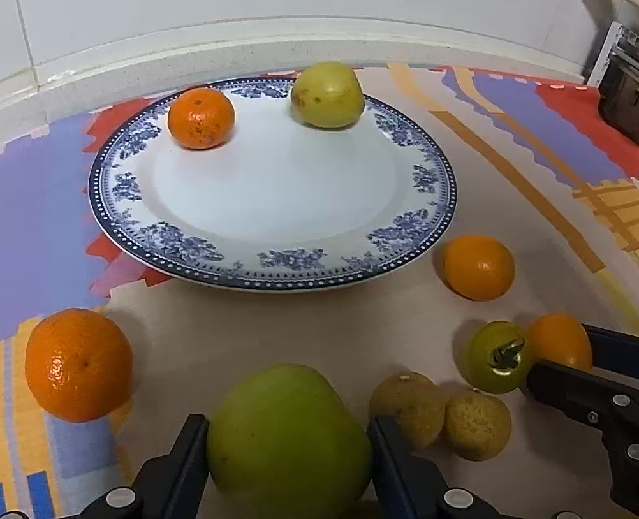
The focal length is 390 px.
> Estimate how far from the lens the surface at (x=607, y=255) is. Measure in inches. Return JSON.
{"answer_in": 9.0}
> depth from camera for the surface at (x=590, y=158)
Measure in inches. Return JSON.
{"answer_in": 13.4}
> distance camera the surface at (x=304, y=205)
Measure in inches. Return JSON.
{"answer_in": 8.1}
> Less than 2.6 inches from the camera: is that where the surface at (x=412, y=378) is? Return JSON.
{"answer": false}
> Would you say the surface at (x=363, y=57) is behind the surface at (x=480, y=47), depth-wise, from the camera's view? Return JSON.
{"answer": false}
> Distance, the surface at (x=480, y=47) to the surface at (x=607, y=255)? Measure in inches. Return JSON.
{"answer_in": 11.4}
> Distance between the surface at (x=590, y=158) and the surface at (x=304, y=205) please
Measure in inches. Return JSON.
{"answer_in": 13.5}
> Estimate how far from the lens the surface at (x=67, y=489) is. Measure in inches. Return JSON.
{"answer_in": 3.9}
